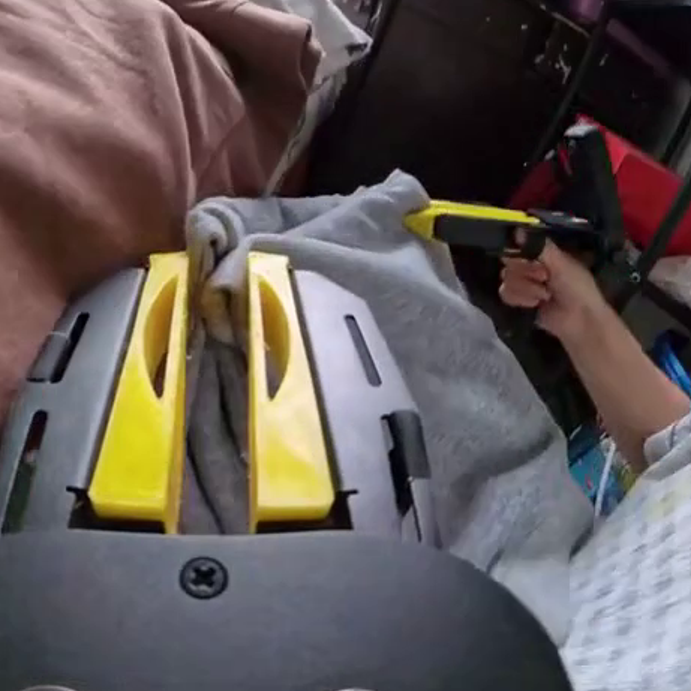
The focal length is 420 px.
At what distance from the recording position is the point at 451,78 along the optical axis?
108.1 cm

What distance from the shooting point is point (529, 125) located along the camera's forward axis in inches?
44.44

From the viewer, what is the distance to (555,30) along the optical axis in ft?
3.075

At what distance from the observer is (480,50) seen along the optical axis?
1.017 m

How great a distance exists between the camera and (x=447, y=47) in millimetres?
1022

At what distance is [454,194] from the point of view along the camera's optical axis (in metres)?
1.312

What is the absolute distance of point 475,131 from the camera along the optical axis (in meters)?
1.171

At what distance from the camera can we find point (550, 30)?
3.107 ft

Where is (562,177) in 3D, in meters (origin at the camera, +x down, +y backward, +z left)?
(-0.363, -0.930, -0.550)

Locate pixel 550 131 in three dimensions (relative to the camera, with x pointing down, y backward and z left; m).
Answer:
(-0.560, -1.073, -0.631)

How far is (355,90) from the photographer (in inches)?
45.28
